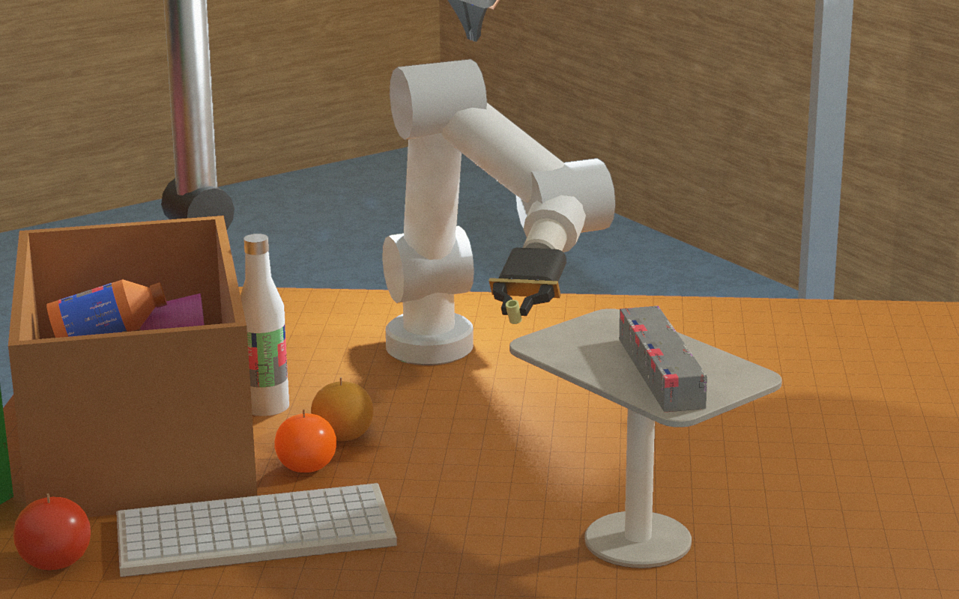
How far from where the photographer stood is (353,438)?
225.7cm

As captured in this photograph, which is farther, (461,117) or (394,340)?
(394,340)

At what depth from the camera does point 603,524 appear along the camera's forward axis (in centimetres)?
205.4

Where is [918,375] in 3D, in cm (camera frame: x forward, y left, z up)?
(243.8, -58.4, -10.1)

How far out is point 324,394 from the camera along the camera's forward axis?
2248mm

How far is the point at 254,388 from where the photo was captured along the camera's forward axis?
7.645 feet

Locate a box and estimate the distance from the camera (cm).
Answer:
(662,359), 186.0 cm

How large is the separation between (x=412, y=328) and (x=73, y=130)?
3355mm

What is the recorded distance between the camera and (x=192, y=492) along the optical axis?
2.113m

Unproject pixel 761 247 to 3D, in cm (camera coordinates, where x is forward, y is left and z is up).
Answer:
(514.5, -79.1, 14.6)

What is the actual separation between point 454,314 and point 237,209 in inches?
130.52

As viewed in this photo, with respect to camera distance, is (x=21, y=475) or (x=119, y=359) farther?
(x=21, y=475)

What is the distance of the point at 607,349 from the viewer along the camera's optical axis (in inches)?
77.93

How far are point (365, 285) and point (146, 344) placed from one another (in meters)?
3.093

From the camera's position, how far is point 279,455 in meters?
2.175

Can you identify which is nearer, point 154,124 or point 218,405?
point 218,405

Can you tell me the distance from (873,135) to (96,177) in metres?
2.415

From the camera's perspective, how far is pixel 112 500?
2.097 meters
